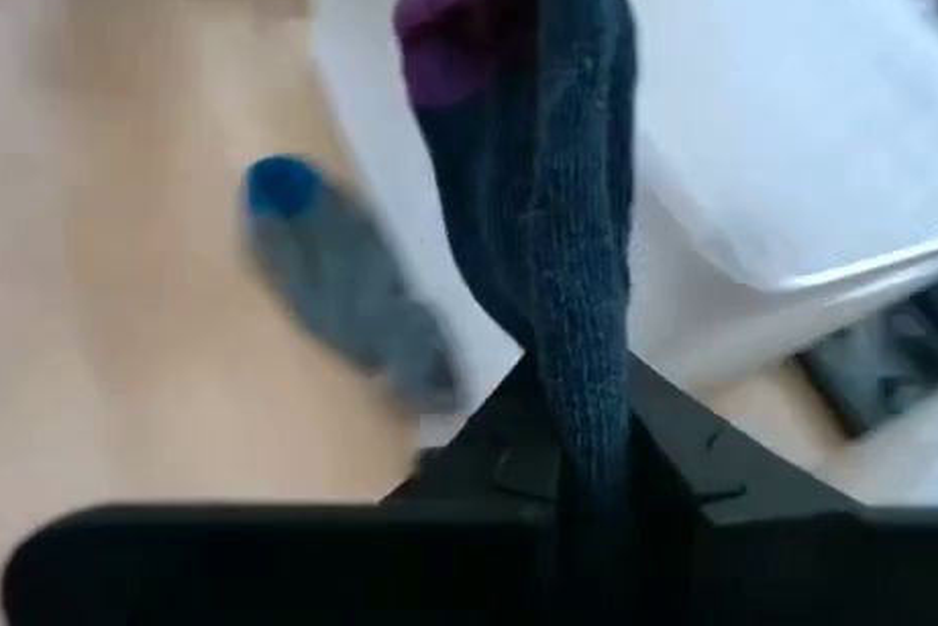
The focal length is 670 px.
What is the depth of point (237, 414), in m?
0.316
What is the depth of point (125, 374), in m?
0.306
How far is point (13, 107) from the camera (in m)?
0.358
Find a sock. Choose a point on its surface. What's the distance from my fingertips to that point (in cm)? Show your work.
Where the fingertips would meet: at (585, 374), depth ~ 10.9 cm
Sock: at (325, 259), depth ~ 35.8 cm
Forward = object depth - fingertip depth = 35.8 - 10.9 = 24.9 cm
Right of the fingertips ~ -11.7 cm
Down from the fingertips ~ -2.0 cm
Total distance = sqrt(forward**2 + right**2 + down**2) = sqrt(24.9**2 + (-11.7)**2 + (-2.0)**2) = 27.6 cm
